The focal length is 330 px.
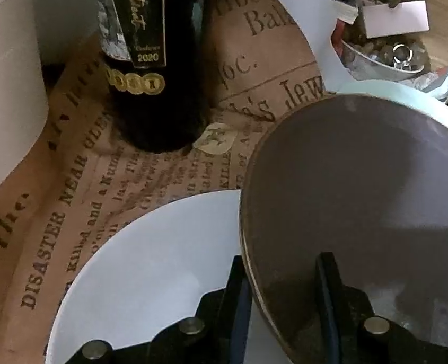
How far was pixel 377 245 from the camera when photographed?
0.522 ft

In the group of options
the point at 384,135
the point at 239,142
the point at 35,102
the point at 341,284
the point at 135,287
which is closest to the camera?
the point at 341,284

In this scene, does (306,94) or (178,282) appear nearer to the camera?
(178,282)

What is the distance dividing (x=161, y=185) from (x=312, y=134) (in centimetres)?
9.5

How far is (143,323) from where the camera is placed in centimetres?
12.9

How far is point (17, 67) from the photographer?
13.1 cm

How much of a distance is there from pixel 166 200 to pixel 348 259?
0.10m

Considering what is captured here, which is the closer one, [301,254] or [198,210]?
[301,254]

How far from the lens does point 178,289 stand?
5.60 inches

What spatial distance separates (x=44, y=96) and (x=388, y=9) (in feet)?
0.99

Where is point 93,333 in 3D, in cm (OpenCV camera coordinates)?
(-5.6, 6.1, 11.6)

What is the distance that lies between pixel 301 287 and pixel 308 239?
27mm

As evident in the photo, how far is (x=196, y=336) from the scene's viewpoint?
7.9 centimetres

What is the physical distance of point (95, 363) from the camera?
0.07 metres

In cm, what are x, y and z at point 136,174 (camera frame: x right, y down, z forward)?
(-5.9, -0.5, 21.6)

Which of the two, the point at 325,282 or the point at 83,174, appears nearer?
the point at 325,282

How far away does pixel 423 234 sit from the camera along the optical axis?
16.5 cm

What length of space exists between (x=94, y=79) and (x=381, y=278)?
23.1 centimetres

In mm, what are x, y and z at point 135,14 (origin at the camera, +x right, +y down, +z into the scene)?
(-49, -85, 148)

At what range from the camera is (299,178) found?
0.17 m

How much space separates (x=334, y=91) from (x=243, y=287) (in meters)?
0.22

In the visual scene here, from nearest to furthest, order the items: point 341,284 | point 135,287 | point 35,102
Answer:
point 341,284 < point 135,287 < point 35,102

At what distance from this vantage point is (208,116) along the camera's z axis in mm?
240
